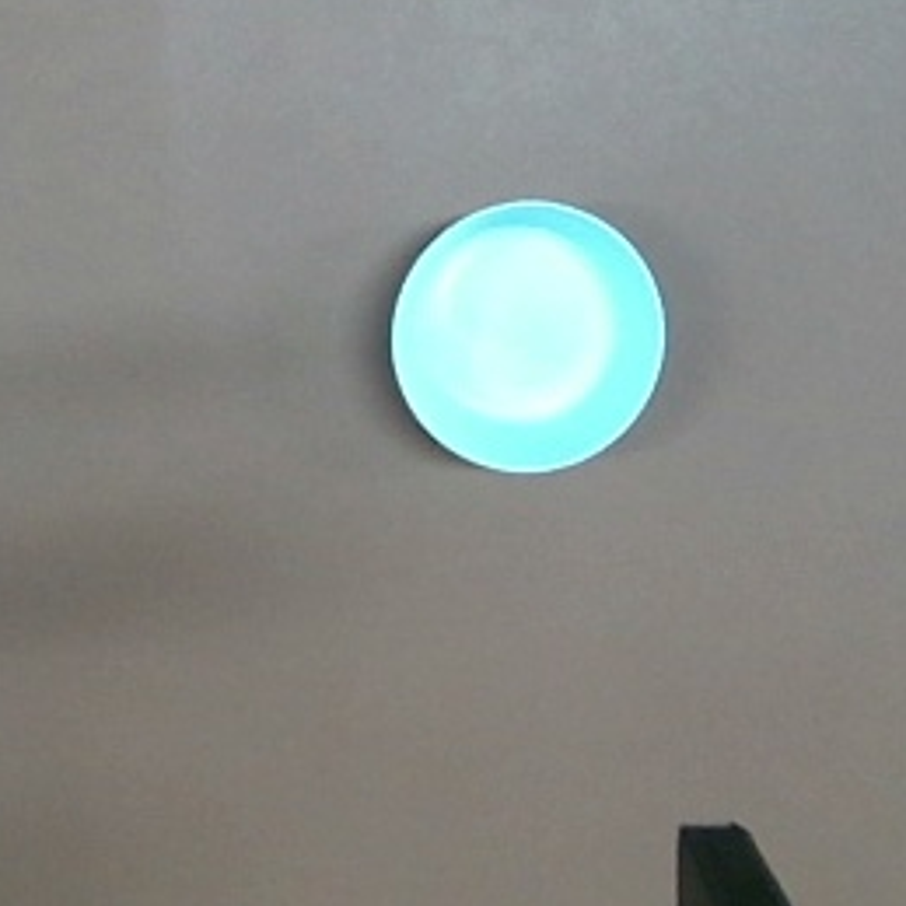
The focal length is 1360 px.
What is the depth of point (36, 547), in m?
0.648
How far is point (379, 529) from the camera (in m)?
0.649
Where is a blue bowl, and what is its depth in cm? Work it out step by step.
Pixel: (529, 334)
Edge pixels: (390, 337), (666, 337)
Span in pixels = 666 - 390 = 276 px
Real span ≈ 12.3 cm
Distance = focal length * real span / span in pixels = 1360 * 12.3 / 276 = 60.6 cm
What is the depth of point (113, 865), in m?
0.676
